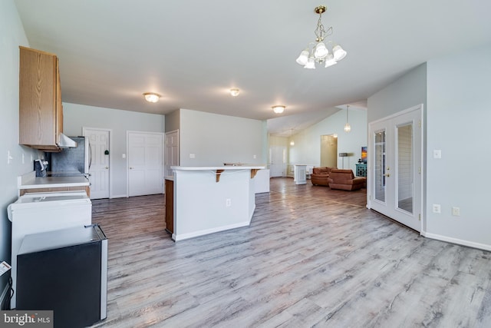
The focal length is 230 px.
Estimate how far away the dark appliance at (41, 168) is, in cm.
343.4
